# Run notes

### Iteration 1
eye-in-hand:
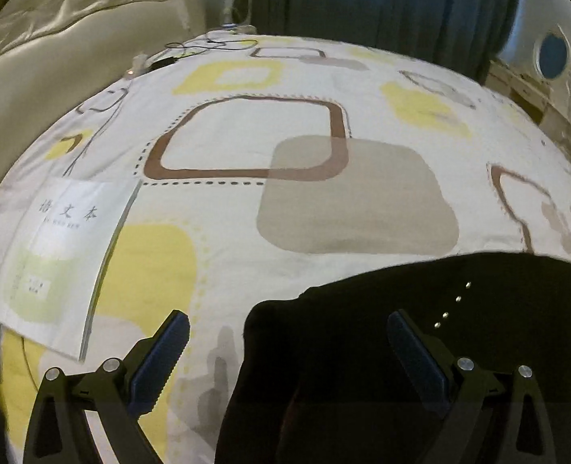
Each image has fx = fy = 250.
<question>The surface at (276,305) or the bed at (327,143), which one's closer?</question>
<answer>The surface at (276,305).</answer>
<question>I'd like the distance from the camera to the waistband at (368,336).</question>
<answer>14.6 cm.</answer>
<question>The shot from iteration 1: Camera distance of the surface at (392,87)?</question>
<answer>53.0 cm.</answer>

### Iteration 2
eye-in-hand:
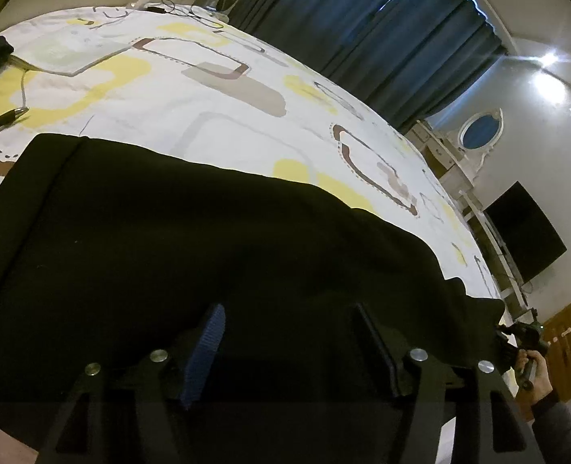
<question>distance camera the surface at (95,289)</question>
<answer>8.9 cm.</answer>
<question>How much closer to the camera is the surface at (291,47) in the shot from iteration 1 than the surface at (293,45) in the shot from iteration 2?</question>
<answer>145.9 cm.</answer>
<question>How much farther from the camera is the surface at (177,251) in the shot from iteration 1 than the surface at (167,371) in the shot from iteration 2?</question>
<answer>14.3 cm.</answer>
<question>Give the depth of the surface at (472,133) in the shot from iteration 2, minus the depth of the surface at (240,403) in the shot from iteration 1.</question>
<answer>220.6 cm.</answer>
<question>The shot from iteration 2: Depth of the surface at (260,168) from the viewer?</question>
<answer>25.8 cm.</answer>
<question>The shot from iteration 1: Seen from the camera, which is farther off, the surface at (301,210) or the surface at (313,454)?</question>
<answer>The surface at (301,210).</answer>
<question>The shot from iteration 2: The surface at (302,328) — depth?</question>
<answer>14.0 cm.</answer>
